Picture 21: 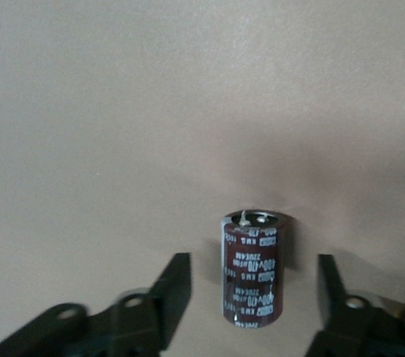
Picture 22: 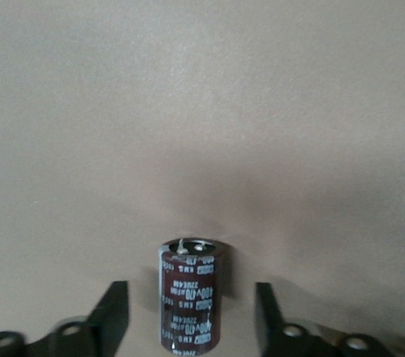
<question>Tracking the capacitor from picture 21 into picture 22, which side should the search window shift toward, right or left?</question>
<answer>Left</answer>
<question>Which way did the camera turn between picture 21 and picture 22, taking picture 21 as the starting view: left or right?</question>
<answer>Right</answer>
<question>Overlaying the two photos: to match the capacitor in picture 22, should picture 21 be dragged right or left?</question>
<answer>Left</answer>
